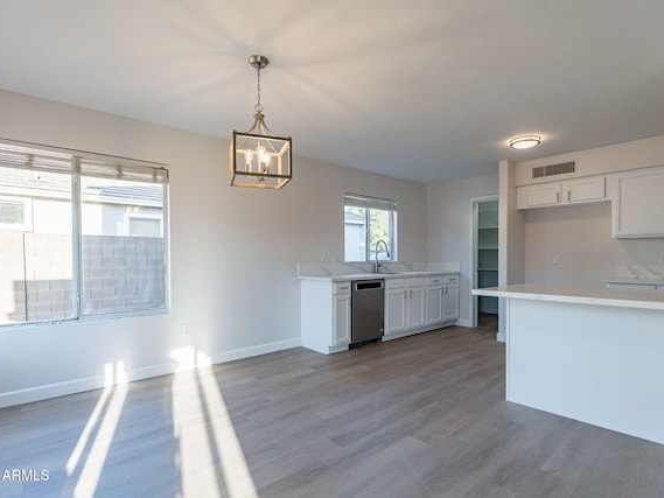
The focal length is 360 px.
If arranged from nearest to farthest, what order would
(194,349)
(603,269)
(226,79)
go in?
(226,79) → (194,349) → (603,269)

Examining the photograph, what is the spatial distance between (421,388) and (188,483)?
2022mm

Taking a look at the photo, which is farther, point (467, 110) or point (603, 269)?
point (603, 269)

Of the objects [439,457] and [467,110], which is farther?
[467,110]

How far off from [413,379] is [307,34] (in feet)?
9.83

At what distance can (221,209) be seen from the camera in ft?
13.2

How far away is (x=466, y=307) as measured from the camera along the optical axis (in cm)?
589

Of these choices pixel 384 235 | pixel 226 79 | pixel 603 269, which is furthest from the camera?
pixel 384 235

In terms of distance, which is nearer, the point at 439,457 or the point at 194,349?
the point at 439,457

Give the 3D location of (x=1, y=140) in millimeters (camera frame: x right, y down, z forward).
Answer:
(-2610, -858, 2876)

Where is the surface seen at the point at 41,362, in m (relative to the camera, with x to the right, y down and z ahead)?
(-2.42, 0.95, 3.03)

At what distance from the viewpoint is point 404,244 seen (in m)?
6.09

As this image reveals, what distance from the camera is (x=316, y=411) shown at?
9.06 ft

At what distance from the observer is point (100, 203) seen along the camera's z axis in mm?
3391

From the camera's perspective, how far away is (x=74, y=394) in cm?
312

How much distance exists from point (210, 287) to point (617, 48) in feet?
12.9

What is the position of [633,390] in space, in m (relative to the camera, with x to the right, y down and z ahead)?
(2.04, 0.96, 2.38)

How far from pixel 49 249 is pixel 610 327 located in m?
4.50

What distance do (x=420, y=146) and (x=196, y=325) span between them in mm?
3245

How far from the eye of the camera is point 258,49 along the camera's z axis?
2253 mm

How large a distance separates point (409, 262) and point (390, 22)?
454 cm

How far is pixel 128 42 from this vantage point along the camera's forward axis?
220 cm

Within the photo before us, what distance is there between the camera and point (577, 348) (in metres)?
2.62
